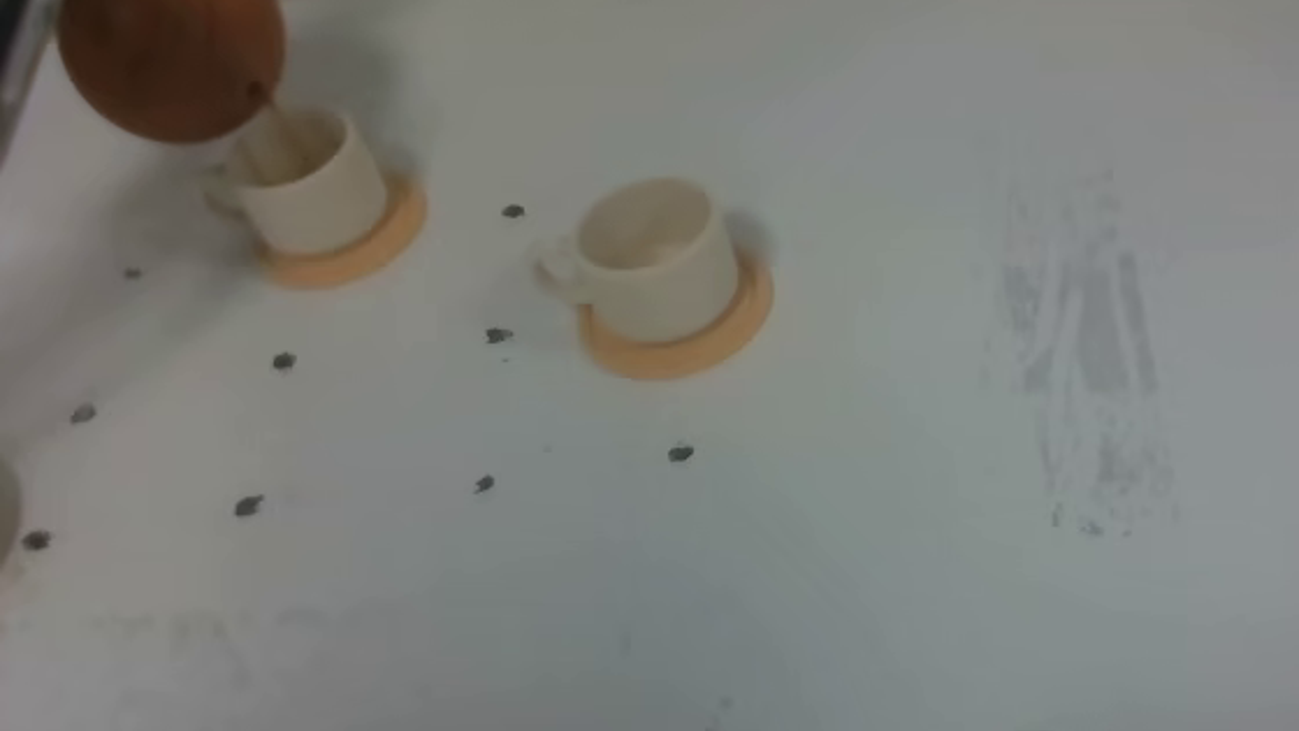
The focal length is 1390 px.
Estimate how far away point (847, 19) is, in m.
0.624
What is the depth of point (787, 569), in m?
0.436
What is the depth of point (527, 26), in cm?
67.6
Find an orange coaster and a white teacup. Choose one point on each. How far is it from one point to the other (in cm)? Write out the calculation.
Orange coaster: pixel (683, 358), depth ≈ 50.1 cm
White teacup: pixel (652, 261), depth ≈ 52.0 cm
Gap in the image plane ≈ 4.0 cm
Depth gap = 52.0 - 50.1 = 1.9 cm
Distance = sqrt(gap in the image plane^2 + depth gap^2) = sqrt(4.0^2 + 1.9^2) = 4.4 cm
